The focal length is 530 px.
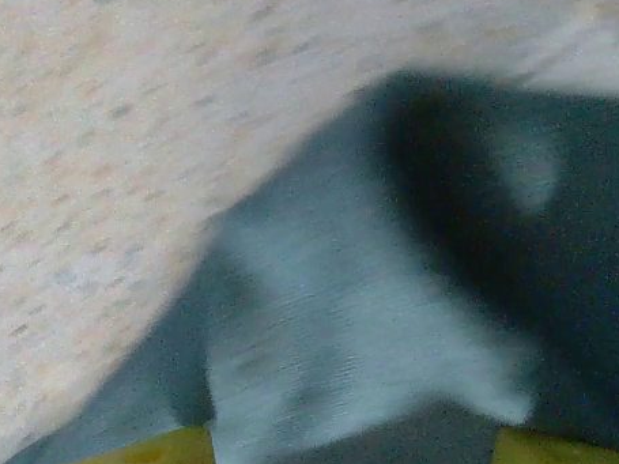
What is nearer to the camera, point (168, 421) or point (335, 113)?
point (335, 113)

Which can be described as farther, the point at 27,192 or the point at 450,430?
the point at 27,192

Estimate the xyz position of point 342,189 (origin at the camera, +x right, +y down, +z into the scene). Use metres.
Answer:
(0.006, -0.008, 0.103)

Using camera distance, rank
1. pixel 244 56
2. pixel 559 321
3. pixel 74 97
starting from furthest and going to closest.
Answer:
pixel 74 97 > pixel 244 56 > pixel 559 321

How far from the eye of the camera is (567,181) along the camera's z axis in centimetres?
8.5

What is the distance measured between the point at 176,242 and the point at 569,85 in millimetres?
86

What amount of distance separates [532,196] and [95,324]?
10.6 centimetres

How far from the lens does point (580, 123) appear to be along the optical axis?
0.08m

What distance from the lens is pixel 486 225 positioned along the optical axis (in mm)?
92

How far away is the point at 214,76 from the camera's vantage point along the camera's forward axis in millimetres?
115

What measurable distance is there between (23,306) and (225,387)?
66 millimetres

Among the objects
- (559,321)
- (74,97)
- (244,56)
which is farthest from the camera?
(74,97)

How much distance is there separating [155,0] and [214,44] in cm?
1.9

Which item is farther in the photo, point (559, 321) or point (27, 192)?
point (27, 192)

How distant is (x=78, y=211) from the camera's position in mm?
135

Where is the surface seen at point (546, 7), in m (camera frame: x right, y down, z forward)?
(0.039, -0.037, 0.086)

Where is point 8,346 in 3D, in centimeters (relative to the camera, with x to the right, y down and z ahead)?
(-8.3, 3.2, 15.0)

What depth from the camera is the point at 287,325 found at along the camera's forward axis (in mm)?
110

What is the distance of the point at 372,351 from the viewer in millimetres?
102

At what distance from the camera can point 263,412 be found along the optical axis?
0.370 feet

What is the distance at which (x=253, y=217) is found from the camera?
0.369ft

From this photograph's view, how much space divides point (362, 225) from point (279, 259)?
0.02 metres

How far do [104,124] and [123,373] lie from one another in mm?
60
